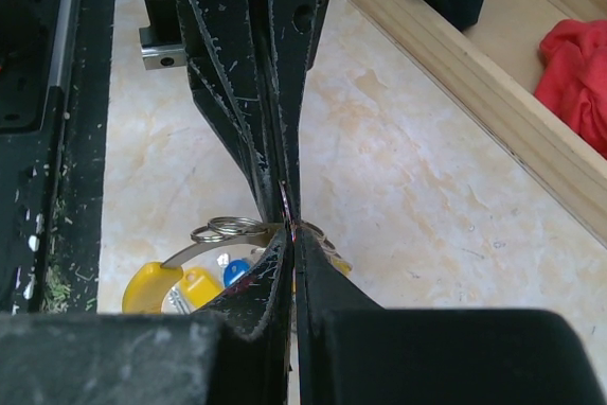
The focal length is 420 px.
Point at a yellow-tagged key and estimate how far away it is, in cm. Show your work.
Position in the image: (198, 284)
Opposite edges: (186, 298), (210, 274)
Apparent span = sqrt((210 - 186)^2 + (298 - 274)^2) = 34 px
True span ≈ 2.3 cm
Distance = focal length * true span / apparent span = 420 * 2.3 / 34 = 28.4 cm
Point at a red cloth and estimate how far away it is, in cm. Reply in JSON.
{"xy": [594, 82], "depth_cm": 35.3}
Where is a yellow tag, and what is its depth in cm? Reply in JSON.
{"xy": [146, 289], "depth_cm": 16.7}
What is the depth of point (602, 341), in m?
0.313
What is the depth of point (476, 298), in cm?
31.7
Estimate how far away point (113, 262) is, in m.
0.297
